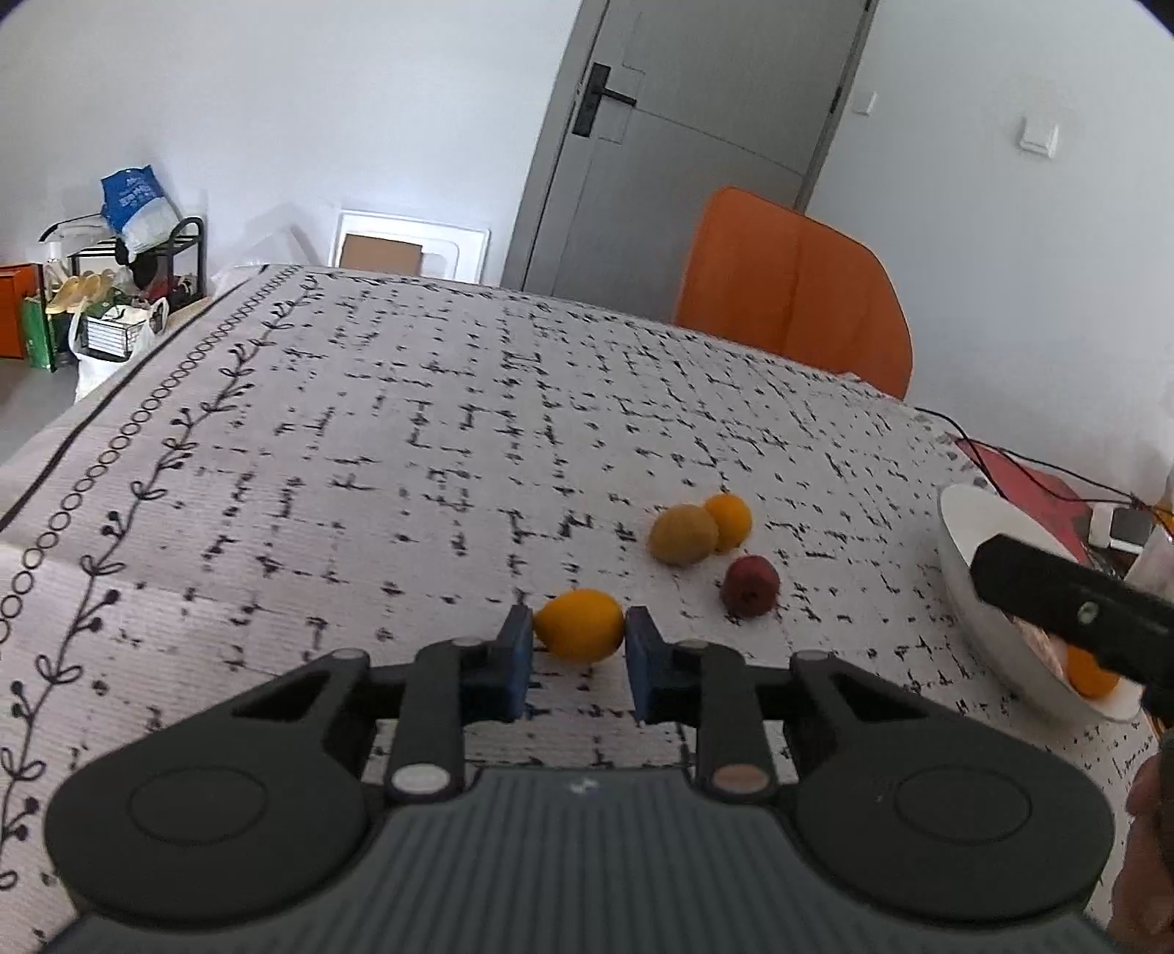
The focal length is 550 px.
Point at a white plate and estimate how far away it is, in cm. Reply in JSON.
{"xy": [972, 514], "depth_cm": 30.5}
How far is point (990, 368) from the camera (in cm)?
88.2
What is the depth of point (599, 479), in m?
0.25
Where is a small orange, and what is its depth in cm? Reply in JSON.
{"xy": [731, 514], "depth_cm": 23.2}
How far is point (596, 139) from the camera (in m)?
1.35
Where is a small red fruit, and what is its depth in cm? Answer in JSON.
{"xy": [752, 581], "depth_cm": 20.5}
